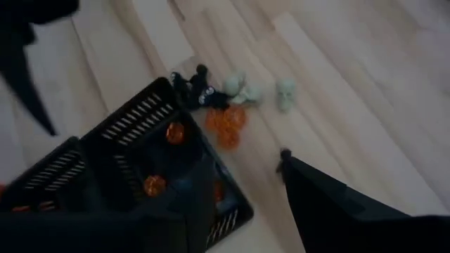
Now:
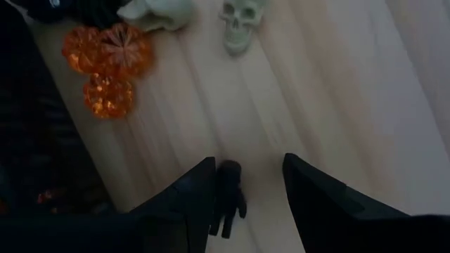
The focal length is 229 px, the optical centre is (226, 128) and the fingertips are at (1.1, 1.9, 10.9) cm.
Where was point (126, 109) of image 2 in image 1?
[236, 143]
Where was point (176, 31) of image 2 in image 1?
[256, 106]
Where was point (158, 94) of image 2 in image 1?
[250, 134]
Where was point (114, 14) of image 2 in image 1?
[227, 102]
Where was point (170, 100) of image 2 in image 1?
[256, 136]
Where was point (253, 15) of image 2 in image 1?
[291, 95]
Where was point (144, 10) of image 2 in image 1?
[244, 99]
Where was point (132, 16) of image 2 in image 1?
[238, 102]
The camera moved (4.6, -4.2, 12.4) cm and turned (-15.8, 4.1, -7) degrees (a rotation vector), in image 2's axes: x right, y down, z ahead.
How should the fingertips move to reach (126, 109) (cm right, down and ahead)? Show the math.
Same point in image 1: (236, 143)
Lens distortion: small
With the camera's turn undone = (236, 143) rotated by (15.8, -4.1, 7) degrees = (222, 79)
Parallax in x = 222 − 126 = 96 px
Pixels from centre = 222 − 226 = -4 px
Depth = (focal length × move right − pixels from centre × move ahead) / parallax = (229 × 4.6 − (-4) × 12.4) / 96 = (1053.4 − (-49.6)) / 96 = 1103 / 96 = 11.5 cm
Right of the camera = (x − centre x) × depth / focal length = (126 − 226) × 11.5 / 229 = -5.0 cm
Down from the camera = (y − centre y) × depth / focal length = (109 − 128) × 11.5 / 229 = -1.0 cm
Offset = (right, down, depth) − fingertips = (-5.0, -1.0, 11.5) − (1.1, 1.9, 10.9) = (-6.1, -2.9, 0.6) cm
Between the fingers? no
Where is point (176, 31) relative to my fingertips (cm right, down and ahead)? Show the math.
Same point in image 1: (256, 106)
Lens distortion: small
With the camera's turn undone = (256, 106) rotated by (15.8, -4.1, 7) degrees = (247, 43)
Parallax in x = 247 − 176 = 71 px
Pixels from centre = 247 − 226 = 21 px
Depth = (focal length × move right − pixels from centre × move ahead) / parallax = (229 × 4.6 − 21 × 12.4) / 71 = (1053.4 − 260.4) / 71 = 793 / 71 = 11.2 cm
Right of the camera = (x − centre x) × depth / focal length = (176 − 226) × 11.2 / 229 = -2.4 cm
Down from the camera = (y − centre y) × depth / focal length = (31 − 128) × 11.2 / 229 = -4.7 cm
Offset = (right, down, depth) − fingertips = (-2.4, -4.7, 11.2) − (1.1, 1.9, 10.9) = (-3.5, -6.6, 0.3) cm
Between the fingers? no
